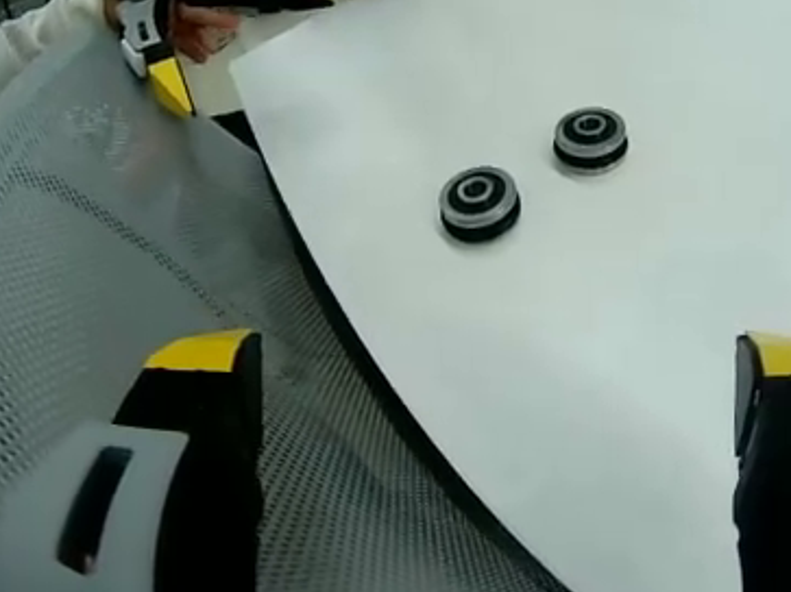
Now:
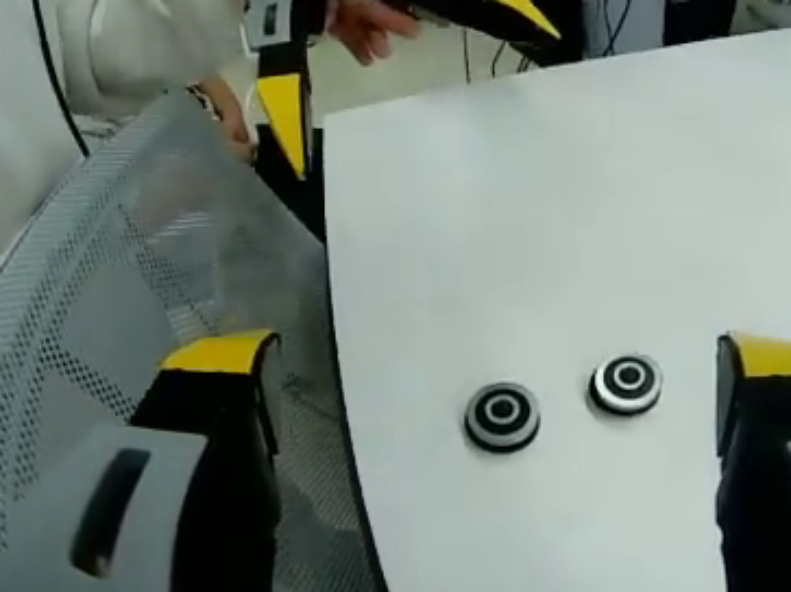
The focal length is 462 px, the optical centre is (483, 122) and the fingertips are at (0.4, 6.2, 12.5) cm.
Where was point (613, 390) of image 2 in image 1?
[577, 140]
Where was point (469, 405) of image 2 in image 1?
[441, 199]
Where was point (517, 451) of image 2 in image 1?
[500, 232]
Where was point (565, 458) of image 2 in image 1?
[549, 227]
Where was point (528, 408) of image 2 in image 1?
[501, 181]
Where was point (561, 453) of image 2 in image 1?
[544, 223]
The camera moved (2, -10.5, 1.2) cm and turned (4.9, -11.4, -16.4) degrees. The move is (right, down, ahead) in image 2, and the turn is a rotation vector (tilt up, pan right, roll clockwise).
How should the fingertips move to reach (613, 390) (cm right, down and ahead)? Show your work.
Same point in image 1: (577, 140)
Lens distortion: too large to triangulate
Depth by eye ≈ 23.2 cm
Right of the camera ≈ 7.7 cm
Down from the camera ≈ 15.9 cm
Offset = (right, down, depth) - fingertips = (7.7, 15.9, 23.2) - (0.4, 6.2, 12.5) = (7.3, 9.7, 10.7) cm
Would closing now pinch that exact spot? no
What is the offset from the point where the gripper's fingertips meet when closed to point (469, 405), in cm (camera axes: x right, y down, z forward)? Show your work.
Same point in image 1: (441, 199)
Lens distortion: too large to triangulate
Depth by eye ≈ 23.5 cm
Right of the camera ≈ -0.8 cm
Down from the camera ≈ 16.7 cm
Offset = (right, down, depth) - fingertips = (-0.8, 16.7, 23.5) - (0.4, 6.2, 12.5) = (-1.2, 10.5, 11.0) cm
Would closing now pinch that exact spot? no
